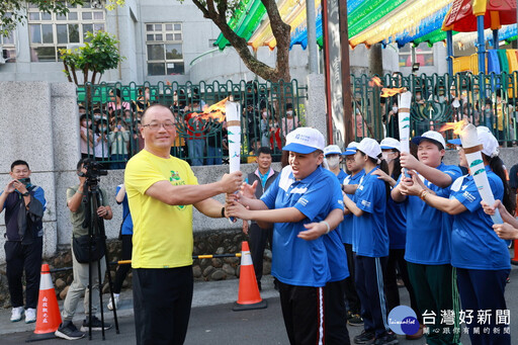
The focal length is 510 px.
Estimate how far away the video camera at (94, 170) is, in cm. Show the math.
Endpoints: (77, 173), (108, 173)
Physical span ≈ 34.6 cm
Span in the image = 108 - 77 = 31 px
Distance = focal length × physical span / span in the image = 510 × 34.6 / 31 = 569.2 cm
